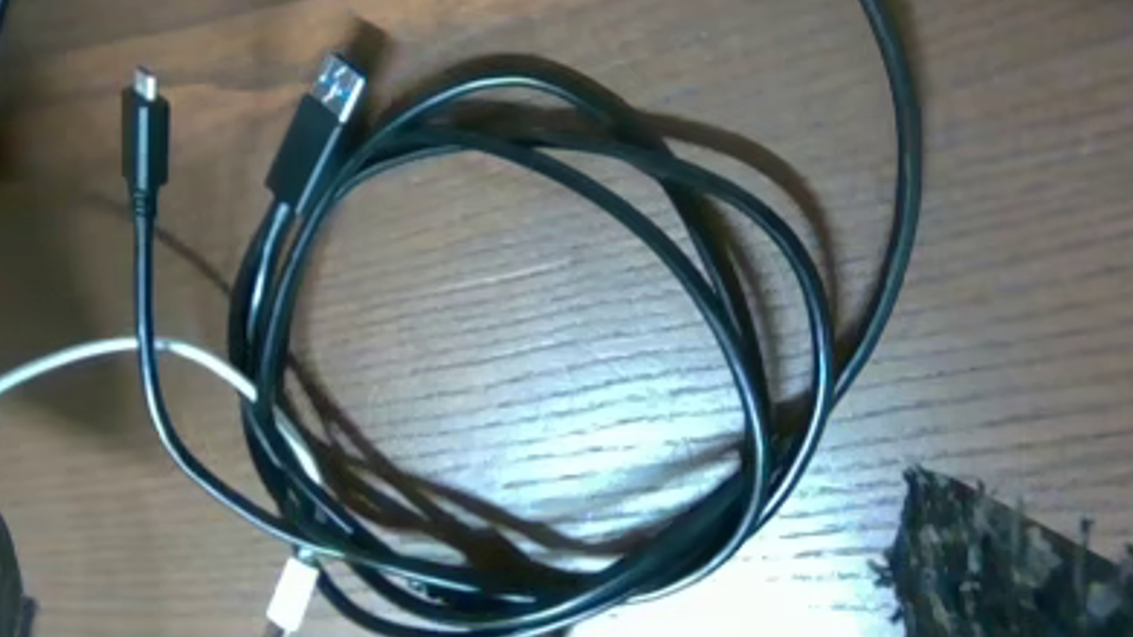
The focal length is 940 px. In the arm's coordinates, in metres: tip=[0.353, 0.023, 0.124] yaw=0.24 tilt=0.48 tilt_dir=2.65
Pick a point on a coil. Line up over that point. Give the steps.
Coil: at (757, 427)
Going straight down, the gripper lands at: (641, 342)
Offset right in the image ≈ 0.027 m
Offset up in the image ≈ -0.015 m
Image right, in the arm's axes = (cos(yaw), sin(yaw)) = (cos(0.24), sin(0.24)) = (0.971, 0.238)
Image up, in the arm's axes = (-sin(yaw), cos(yaw)) = (-0.238, 0.971)
Move = offset right * image right + offset up * image up = 0.027 * (0.971, 0.238) + (-0.015) * (-0.238, 0.971) = (0.030, -0.008) m
New position = tip + move = (0.353, 0.023) + (0.030, -0.008) = (0.383, 0.015) m
Length of the move = sqrt(0.030^2 + (-0.008)^2) = 0.031 m
Lined up before the move (within 0.02 m)? 0.031 >= 0.02, so no
